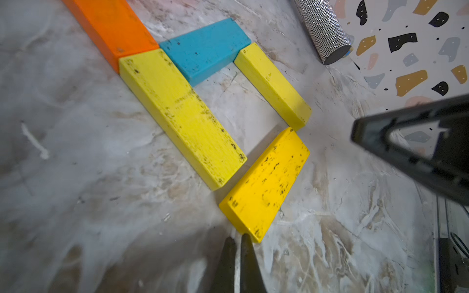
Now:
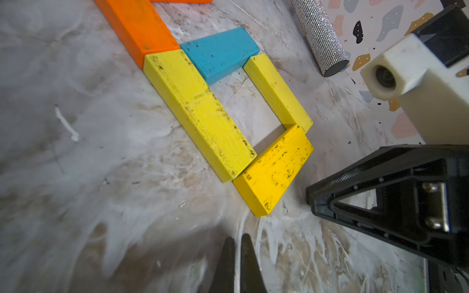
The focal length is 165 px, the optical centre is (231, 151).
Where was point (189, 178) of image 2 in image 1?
[174, 188]
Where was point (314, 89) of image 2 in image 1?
[314, 80]
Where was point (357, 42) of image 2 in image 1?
[361, 23]
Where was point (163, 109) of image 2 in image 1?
[144, 115]
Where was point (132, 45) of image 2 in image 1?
[105, 49]
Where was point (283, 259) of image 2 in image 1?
[279, 267]
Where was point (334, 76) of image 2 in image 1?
[336, 63]
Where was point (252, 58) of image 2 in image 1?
[242, 51]
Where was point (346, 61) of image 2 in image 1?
[348, 46]
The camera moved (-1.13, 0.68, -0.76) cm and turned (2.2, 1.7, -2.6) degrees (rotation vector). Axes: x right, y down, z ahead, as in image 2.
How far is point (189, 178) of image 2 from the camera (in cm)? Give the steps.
Same point in image 1: (174, 188)
Lens distortion: small
With the camera's turn undone = (174, 188) rotated by (-2.2, -1.7, 2.6) degrees = (166, 192)
Shift in x = 166 − 189 = -23 px
Pixels from centre = 166 − 231 = -65 px
Depth = (focal length × move right − pixels from centre × move ahead) / shift = (165 × (-1.13) − (-65) × (-0.76)) / (-23) = (-186.45 − 49.4) / (-23) = -235.85 / (-23) = 10.3 cm
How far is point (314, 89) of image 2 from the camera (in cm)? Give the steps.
Same point in image 1: (314, 80)
Lens distortion: small
With the camera's turn undone = (314, 80) rotated by (-2.2, -1.7, 2.6) degrees = (310, 92)
Shift in x = 310 − 314 = -4 px, too small to triangulate
Depth by eye ≈ 24.9 cm
